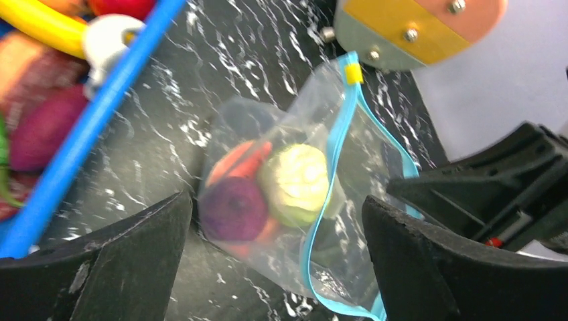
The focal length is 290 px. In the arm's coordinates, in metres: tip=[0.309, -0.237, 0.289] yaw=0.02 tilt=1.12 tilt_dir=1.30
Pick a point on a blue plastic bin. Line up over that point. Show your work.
Blue plastic bin: at (22, 229)
Going straight down, the gripper lands at: (175, 206)
Offset right in the image ~ -0.130 m
Offset up in the image ~ -0.019 m
Image right, in the arm's axes = (cos(yaw), sin(yaw)) = (cos(0.02), sin(0.02)) = (1.000, 0.020)
Image up, in the arm's axes = (-sin(yaw), cos(yaw)) = (-0.020, 1.000)
Move = offset right * image right + offset up * image up = -0.130 * (1.000, 0.020) + (-0.019) * (-0.020, 1.000) = (-0.130, -0.022) m
Target = tip + move = (0.309, -0.237) + (-0.130, -0.022) = (0.179, -0.259) m
Distance to move = sqrt((-0.130)**2 + (-0.022)**2) = 0.132 m
Lined up before the move (within 0.02 m)? 0.132 >= 0.02, so no
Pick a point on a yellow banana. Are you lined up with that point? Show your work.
Yellow banana: at (48, 26)
Going straight down, the gripper lands at: (175, 206)
Offset right in the image ~ -0.145 m
Offset up in the image ~ 0.179 m
Image right, in the arm's axes = (cos(yaw), sin(yaw)) = (cos(0.02), sin(0.02)) = (1.000, 0.020)
Image up, in the arm's axes = (-sin(yaw), cos(yaw)) = (-0.020, 1.000)
Move = offset right * image right + offset up * image up = -0.145 * (1.000, 0.020) + 0.179 * (-0.020, 1.000) = (-0.149, 0.176) m
Target = tip + move = (0.309, -0.237) + (-0.149, 0.176) = (0.160, -0.061) m
Distance to move = sqrt((-0.149)**2 + 0.176**2) = 0.231 m
Lined up (within 0.02 m)? 0.231 >= 0.02, so no
